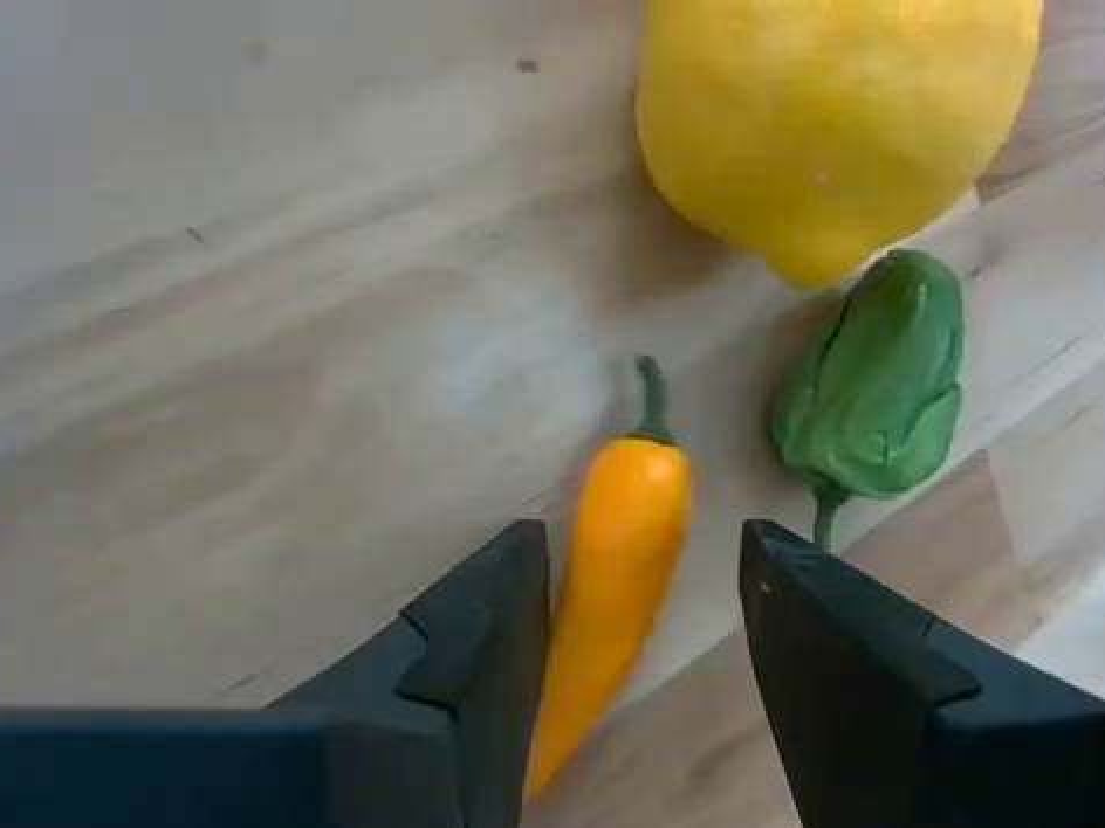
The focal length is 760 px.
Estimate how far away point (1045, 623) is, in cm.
16.2
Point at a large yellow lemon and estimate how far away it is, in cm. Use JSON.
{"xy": [836, 106], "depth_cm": 8.1}
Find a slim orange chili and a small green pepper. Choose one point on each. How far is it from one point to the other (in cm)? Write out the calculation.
Slim orange chili: pixel (607, 588), depth ≈ 10.3 cm
Small green pepper: pixel (876, 387), depth ≈ 11.5 cm
Gap across the image ≈ 5.0 cm
Depth gap = 11.5 - 10.3 = 1.2 cm
Straight-line distance = sqrt(gap across the image^2 + depth gap^2) = sqrt(5.0^2 + 1.2^2) = 5.1 cm
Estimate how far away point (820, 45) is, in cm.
7.8
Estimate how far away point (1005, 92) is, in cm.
8.6
